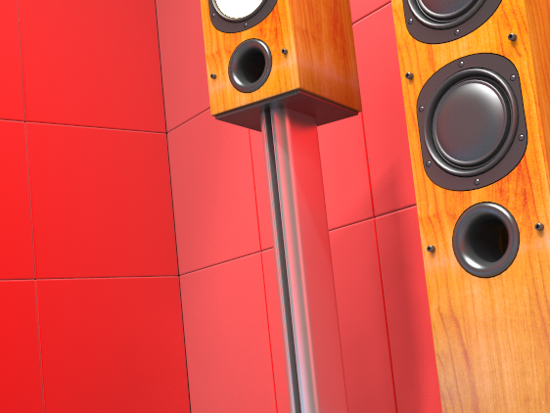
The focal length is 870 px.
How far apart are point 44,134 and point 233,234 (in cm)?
69

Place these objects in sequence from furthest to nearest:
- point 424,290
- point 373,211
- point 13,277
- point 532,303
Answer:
point 13,277, point 373,211, point 424,290, point 532,303

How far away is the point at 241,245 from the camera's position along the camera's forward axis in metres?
2.63

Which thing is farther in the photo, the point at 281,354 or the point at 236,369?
the point at 236,369

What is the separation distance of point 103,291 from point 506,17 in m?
1.90

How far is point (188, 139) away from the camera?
2.91 m

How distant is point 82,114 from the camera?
2859 millimetres

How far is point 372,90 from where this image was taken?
7.10ft

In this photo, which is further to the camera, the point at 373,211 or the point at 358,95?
the point at 373,211

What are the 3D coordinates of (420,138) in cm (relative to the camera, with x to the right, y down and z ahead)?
(21, -10, 123)

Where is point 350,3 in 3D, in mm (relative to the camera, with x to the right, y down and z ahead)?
(193, -515, 2240)

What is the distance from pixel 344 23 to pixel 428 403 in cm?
87

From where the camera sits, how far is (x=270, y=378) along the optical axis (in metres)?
2.48

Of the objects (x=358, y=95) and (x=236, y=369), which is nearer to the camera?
(x=358, y=95)

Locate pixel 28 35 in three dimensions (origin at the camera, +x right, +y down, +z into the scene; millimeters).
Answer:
(-787, -545, 2810)

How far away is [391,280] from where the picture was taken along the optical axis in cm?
208

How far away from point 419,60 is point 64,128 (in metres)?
1.80

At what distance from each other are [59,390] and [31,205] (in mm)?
579

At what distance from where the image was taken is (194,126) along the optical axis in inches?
113

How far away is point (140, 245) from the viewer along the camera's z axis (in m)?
2.88

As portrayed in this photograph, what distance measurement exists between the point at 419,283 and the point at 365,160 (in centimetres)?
35

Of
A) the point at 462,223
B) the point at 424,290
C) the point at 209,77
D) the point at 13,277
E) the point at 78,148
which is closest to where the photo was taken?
the point at 462,223

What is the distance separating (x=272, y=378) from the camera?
2476mm
